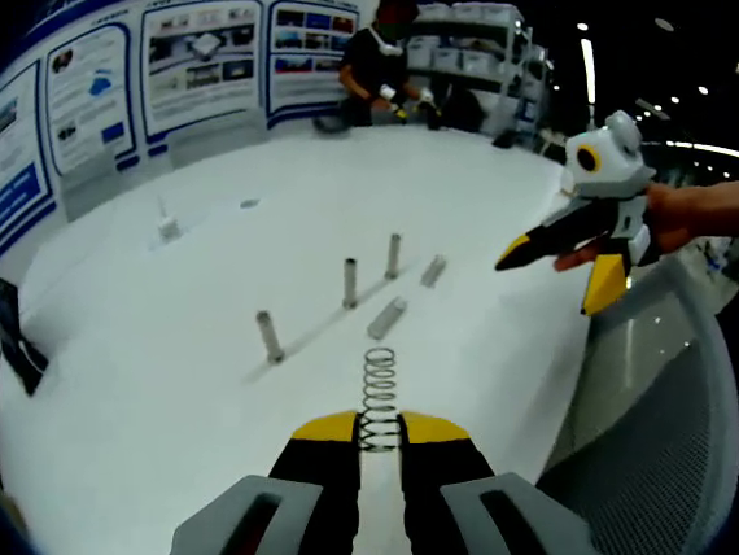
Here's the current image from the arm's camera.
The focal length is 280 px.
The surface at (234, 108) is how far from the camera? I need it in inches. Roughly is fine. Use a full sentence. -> From the viewpoint of this photo, the surface at (234, 108) is 65 inches away.
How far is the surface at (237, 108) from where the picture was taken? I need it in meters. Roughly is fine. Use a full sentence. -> The surface at (237, 108) is at a depth of 1.68 meters.
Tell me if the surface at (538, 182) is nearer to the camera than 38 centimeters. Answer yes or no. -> no
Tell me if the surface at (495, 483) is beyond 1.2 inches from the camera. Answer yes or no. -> yes
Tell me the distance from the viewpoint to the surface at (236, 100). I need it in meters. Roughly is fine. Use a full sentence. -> The z-distance from the camera to the surface at (236, 100) is 1.63 meters.
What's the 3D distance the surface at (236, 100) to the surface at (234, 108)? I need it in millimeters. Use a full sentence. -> In the real scene, the surface at (236, 100) and the surface at (234, 108) are separated by 67 millimeters, point to point.
